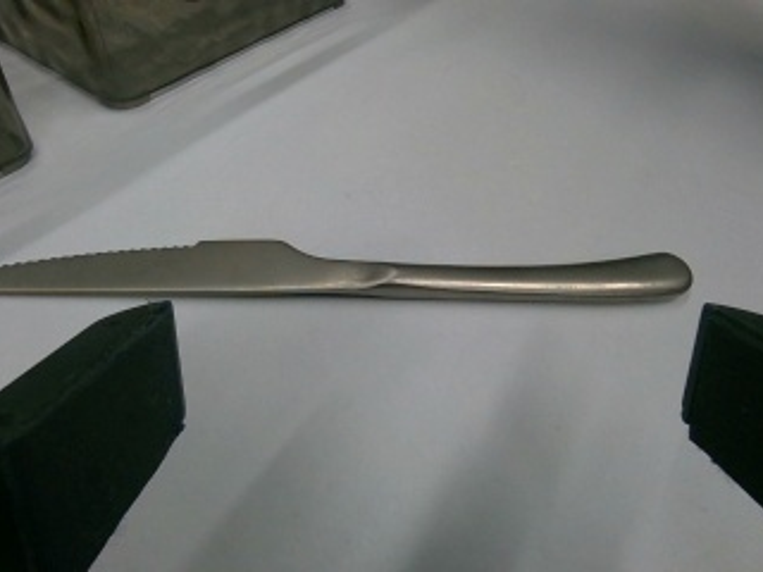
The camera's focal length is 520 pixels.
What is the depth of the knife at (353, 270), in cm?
16.4
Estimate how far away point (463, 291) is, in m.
0.160
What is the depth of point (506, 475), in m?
0.130
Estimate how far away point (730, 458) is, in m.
0.073
